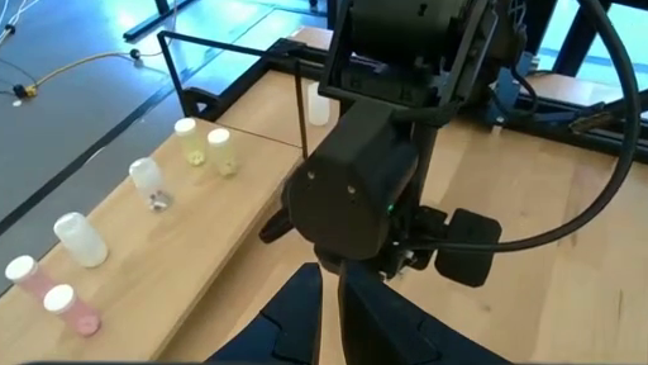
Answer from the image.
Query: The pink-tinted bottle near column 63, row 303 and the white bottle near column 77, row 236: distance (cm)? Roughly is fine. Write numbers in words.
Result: nine centimetres
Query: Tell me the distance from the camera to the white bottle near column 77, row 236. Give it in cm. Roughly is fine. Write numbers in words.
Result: forty-three centimetres
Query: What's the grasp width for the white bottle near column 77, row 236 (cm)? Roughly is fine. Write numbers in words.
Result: three centimetres
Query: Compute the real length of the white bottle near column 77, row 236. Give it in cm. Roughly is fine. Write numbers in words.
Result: seven centimetres
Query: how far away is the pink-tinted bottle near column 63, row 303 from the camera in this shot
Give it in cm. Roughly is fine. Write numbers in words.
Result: thirty-six centimetres
